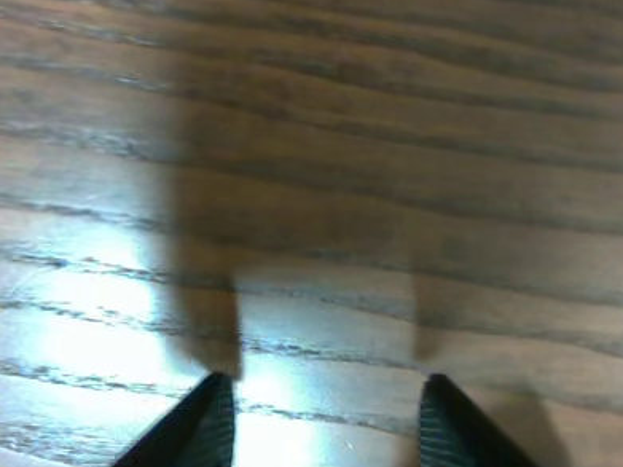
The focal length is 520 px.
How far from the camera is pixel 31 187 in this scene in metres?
0.09

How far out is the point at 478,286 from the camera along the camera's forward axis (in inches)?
3.96

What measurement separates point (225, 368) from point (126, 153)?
4.5 centimetres

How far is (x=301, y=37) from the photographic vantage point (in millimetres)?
84

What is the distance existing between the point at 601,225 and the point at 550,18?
40 mm

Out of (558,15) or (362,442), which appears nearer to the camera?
(558,15)

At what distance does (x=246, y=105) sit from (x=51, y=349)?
59mm

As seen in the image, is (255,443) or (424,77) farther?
(255,443)

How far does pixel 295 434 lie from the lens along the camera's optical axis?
0.11 meters

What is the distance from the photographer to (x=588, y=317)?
0.10 metres

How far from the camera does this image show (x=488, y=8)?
0.08 m

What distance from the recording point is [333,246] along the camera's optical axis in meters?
0.10

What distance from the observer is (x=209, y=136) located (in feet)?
0.29

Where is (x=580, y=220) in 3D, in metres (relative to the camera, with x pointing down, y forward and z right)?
(-0.002, 0.098, 0.052)

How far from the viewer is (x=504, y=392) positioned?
0.357 ft

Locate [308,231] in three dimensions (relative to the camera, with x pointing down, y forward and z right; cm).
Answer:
(0.0, 9.5, -0.1)

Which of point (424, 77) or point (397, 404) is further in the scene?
point (397, 404)

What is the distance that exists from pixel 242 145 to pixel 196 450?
0.05 m

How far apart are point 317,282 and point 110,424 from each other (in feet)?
0.17

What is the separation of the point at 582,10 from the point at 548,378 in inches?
2.85

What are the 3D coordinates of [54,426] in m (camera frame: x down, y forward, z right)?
(0.038, 0.104, -0.051)
